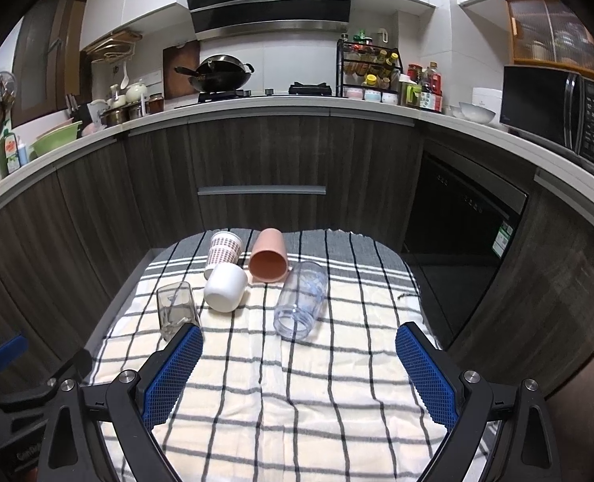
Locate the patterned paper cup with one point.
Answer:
(222,253)

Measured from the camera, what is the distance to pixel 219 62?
0.854m

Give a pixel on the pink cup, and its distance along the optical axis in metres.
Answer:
(270, 261), 0.469 metres

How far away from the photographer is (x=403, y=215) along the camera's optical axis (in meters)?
1.083

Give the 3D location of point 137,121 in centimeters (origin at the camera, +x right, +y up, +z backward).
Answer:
(-72.8, 55.9, -84.5)

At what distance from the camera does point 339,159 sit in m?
0.969

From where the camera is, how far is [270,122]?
895 mm

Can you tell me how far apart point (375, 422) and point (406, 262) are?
3.147 ft

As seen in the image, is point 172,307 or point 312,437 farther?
point 172,307

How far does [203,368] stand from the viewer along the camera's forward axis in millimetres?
301

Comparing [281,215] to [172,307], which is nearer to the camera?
[172,307]

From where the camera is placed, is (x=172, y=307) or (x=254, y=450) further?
(x=172, y=307)

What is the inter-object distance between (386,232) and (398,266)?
2.212 feet

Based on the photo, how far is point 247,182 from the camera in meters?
1.044

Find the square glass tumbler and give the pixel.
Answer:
[175, 313]

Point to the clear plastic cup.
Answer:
(301, 305)

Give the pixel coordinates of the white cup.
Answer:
(226,287)

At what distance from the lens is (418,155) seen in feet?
2.992

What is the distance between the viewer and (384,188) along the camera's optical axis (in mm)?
1024

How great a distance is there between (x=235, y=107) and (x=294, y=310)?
844 mm

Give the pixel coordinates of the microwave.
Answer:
(553, 115)

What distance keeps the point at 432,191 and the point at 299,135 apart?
56.5cm

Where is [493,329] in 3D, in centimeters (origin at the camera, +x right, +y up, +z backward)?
(50.2, -21.8, -44.2)
